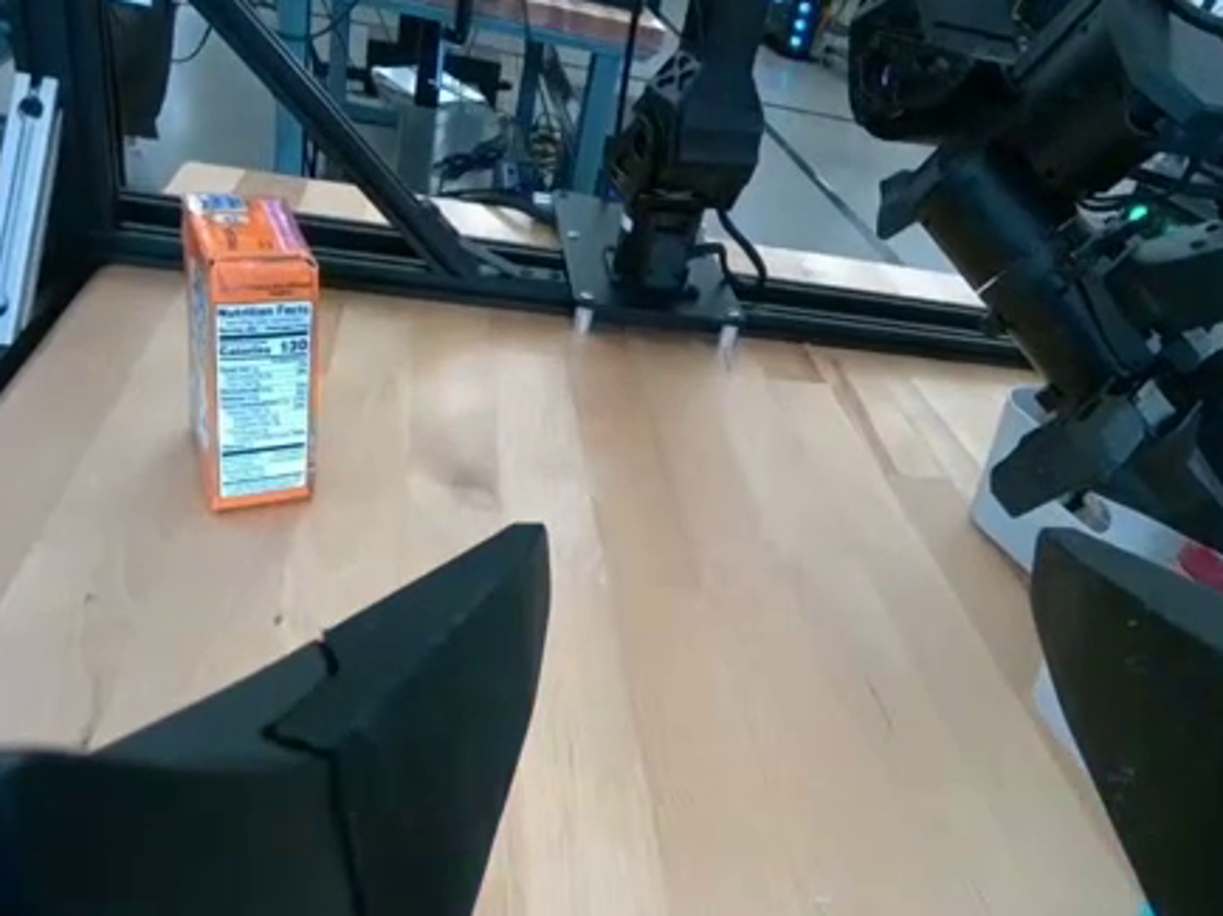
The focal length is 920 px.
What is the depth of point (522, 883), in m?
0.301
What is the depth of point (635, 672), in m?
0.389
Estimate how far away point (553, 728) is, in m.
0.356
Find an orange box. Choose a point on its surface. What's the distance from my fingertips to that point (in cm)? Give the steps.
Where the fingertips would meet: pixel (802, 566), depth ≈ 10.9 cm
Orange box: pixel (249, 356), depth ≈ 37.2 cm
Ahead = object depth - fingertip depth = 37.2 - 10.9 = 26.3 cm
Right of the fingertips ≈ -20.0 cm
Down from the fingertips ≈ -4.1 cm
Distance = √(ahead² + right² + down²) = √(26.3² + (-20.0)² + (-4.1)²) = 33.3 cm
